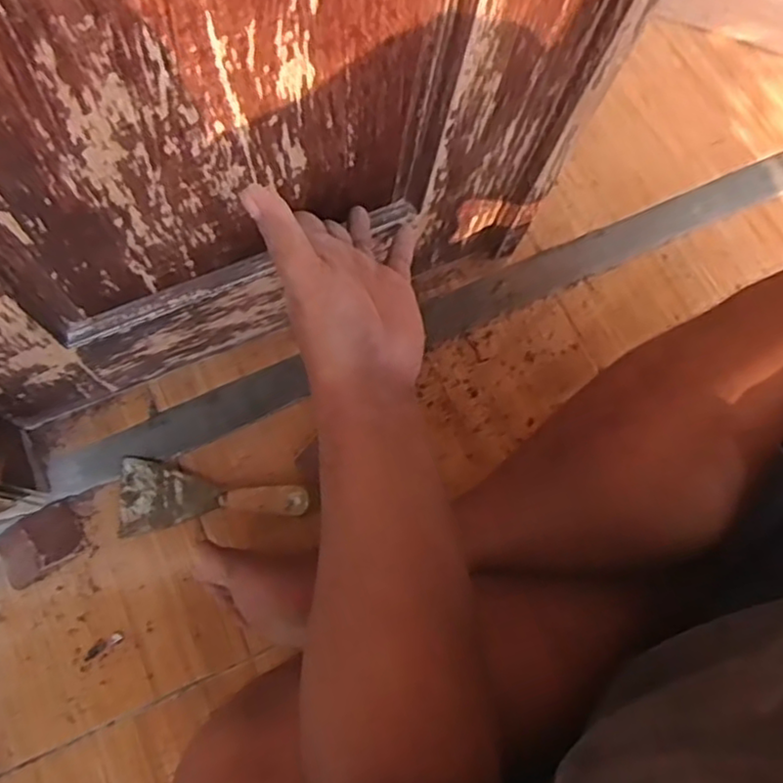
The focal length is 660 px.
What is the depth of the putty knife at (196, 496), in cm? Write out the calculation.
Edges: (118, 496), (310, 496)
Physical span across the view: about 17.3 cm
Apparent span = 310 - 118 = 192 px
Distance from the camera = focal length * physical span / apparent span = 660 * 17.3 / 192 = 59.5 cm
